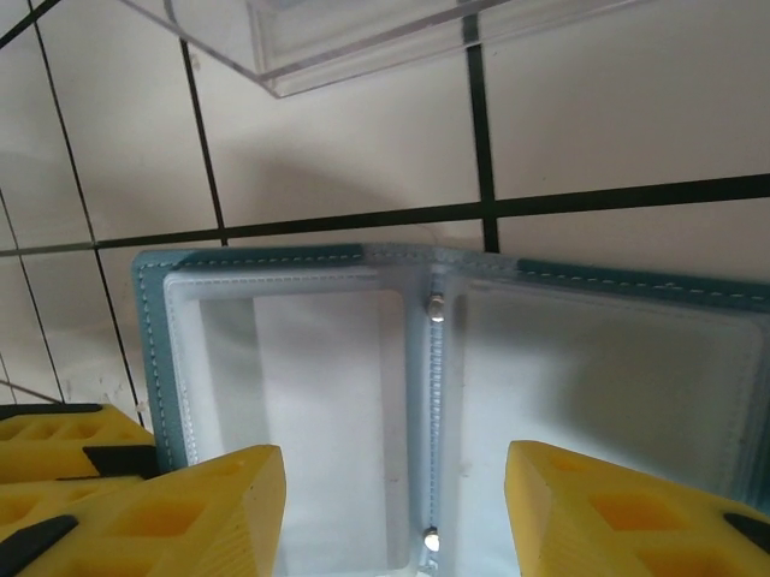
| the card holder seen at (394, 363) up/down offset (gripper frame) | Up 6 millimetres. |
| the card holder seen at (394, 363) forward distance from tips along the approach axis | 28 millimetres. |
